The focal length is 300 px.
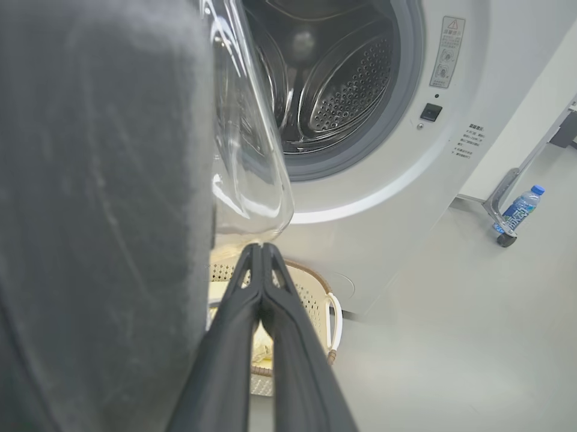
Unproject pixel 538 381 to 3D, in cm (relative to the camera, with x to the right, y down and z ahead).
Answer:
(55.1, 36.8, 68.9)

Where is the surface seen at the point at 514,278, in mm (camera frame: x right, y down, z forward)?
(697, 192, 972)

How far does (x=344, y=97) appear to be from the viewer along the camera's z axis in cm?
46.0

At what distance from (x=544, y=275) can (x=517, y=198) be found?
0.922 feet

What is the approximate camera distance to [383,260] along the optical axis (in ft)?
1.834

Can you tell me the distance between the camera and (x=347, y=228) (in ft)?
1.715

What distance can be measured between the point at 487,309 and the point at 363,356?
42.9cm

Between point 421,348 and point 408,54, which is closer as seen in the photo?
point 408,54

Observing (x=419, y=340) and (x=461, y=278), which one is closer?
(x=419, y=340)

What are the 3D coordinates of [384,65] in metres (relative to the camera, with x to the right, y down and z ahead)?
(0.130, -0.206, 0.411)

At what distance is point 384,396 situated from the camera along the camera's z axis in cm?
56.7

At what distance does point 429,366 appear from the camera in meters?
0.644

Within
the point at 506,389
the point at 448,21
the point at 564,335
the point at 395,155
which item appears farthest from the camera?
the point at 564,335

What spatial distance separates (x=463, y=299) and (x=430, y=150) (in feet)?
1.872

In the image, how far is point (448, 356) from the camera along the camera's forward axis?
26.69 inches

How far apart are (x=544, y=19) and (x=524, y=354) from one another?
73.7 centimetres

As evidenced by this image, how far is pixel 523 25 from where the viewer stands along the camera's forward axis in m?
0.330

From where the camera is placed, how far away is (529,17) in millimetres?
325

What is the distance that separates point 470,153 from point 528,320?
67.9 centimetres

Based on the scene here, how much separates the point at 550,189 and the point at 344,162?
5.846 feet

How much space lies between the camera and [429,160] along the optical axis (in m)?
0.436

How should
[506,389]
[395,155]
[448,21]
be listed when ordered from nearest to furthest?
1. [448,21]
2. [395,155]
3. [506,389]

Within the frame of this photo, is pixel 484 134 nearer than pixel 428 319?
Yes
